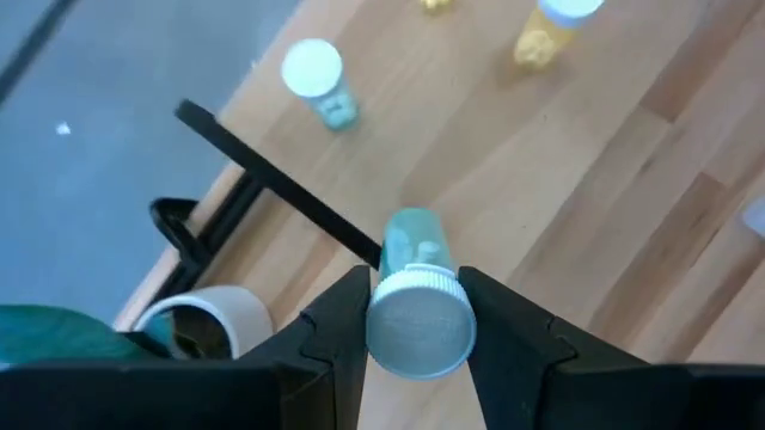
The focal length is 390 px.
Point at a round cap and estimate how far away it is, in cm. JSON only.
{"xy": [312, 65], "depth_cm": 16.8}
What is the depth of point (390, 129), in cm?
22.6
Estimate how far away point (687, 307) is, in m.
0.35
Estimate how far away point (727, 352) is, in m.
0.34
